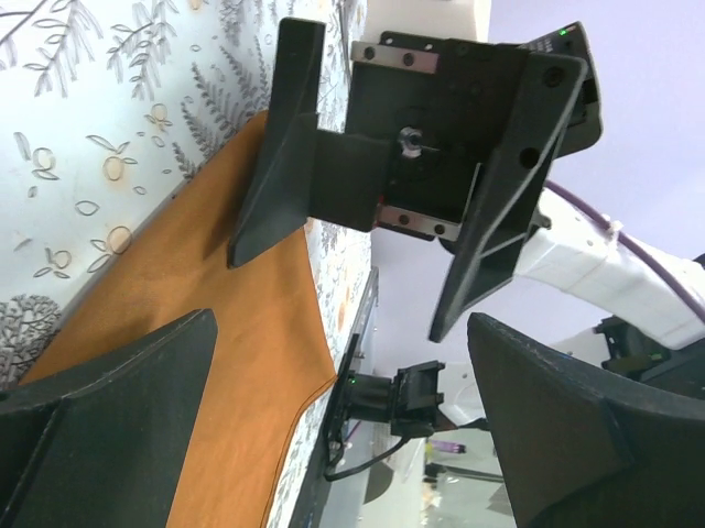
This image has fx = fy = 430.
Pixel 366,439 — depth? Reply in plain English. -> Pixel 366,439 sits 805 mm from the camera.
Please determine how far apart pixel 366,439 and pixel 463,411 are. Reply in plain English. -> Measured point to point, pixel 366,439 and pixel 463,411 are 343 mm apart.
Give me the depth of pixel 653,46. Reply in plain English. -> The distance from the camera to pixel 653,46 is 559 mm.
